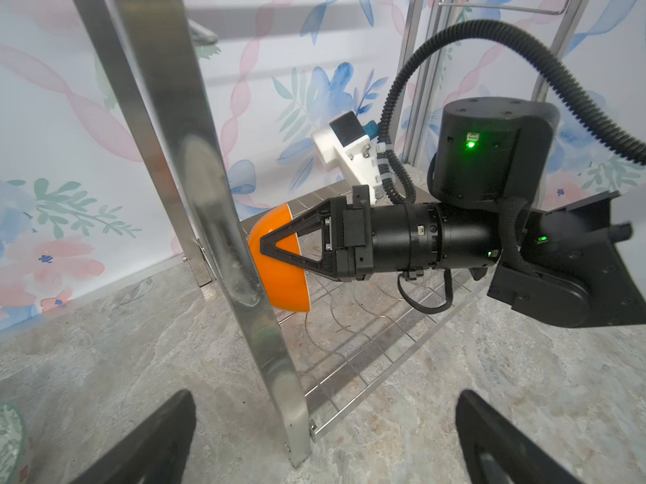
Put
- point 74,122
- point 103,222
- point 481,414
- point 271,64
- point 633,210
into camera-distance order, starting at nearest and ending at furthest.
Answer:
point 481,414 < point 633,210 < point 74,122 < point 103,222 < point 271,64

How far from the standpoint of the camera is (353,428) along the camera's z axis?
0.284 meters

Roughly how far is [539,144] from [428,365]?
0.263 meters

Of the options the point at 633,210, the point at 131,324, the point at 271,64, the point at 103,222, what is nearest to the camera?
the point at 633,210

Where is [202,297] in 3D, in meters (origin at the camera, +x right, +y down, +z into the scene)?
(-0.176, 0.077, 0.400)

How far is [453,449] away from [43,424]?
16.70 inches

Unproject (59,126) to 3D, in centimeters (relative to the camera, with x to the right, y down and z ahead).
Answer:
(-30.2, -12.4, 32.2)

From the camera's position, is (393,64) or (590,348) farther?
(393,64)

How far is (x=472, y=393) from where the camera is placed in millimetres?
86

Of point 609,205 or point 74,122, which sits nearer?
point 609,205

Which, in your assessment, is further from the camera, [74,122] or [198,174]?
[74,122]

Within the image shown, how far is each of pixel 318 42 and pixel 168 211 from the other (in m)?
0.352

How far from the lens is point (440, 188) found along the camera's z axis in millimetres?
198

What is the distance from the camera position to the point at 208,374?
1.057 feet

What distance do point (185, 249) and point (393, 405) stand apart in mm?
315

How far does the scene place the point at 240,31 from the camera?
386 millimetres

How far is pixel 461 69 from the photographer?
0.580 meters

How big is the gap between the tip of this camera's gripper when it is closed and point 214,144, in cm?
10.6

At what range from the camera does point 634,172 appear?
1.399 ft

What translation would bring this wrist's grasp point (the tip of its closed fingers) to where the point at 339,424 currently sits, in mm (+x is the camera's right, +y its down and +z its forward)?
(16, 130, 194)

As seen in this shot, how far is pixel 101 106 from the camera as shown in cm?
33.6

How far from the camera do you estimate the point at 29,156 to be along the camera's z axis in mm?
319

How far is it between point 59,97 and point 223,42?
0.656 feet

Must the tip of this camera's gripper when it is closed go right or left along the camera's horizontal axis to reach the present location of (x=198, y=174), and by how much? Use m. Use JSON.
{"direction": "left", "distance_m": 0.055}

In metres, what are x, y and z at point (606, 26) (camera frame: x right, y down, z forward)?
(0.422, -0.300, 0.401)

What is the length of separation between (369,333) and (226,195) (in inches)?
11.38

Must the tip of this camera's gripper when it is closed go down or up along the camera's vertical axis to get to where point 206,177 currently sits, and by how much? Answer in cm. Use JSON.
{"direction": "up", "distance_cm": 7.9}
